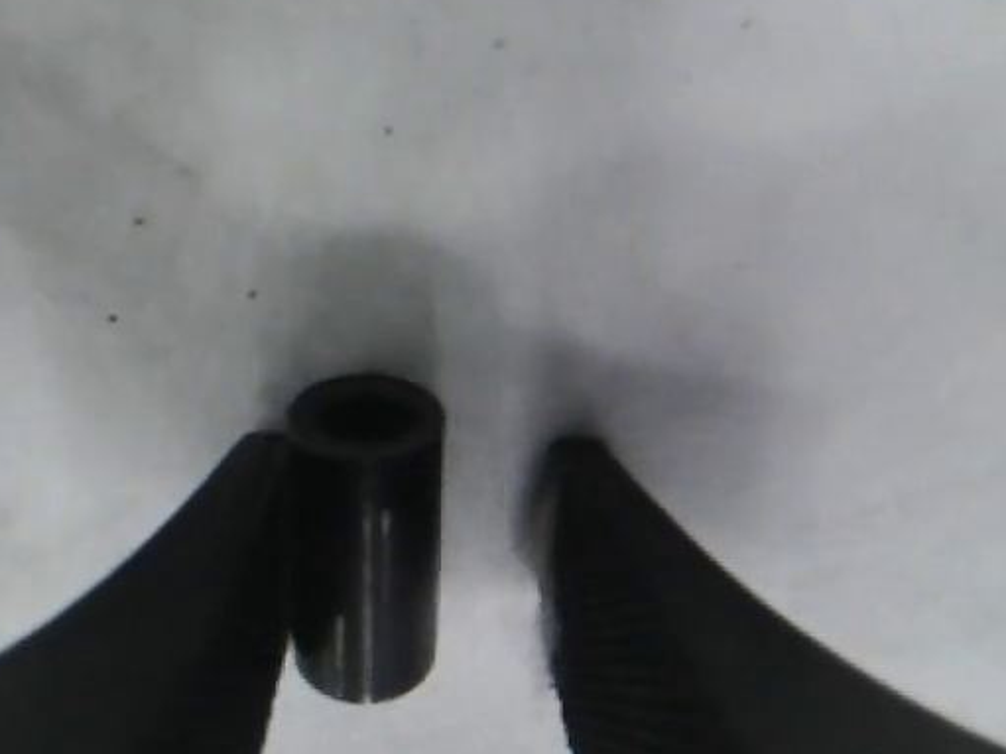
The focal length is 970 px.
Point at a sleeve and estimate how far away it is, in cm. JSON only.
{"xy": [365, 564], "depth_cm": 9.5}
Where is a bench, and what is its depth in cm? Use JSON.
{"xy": [668, 111], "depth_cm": 9.2}
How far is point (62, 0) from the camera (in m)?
0.09
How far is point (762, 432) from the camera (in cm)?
10.4
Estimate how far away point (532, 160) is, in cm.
9.4
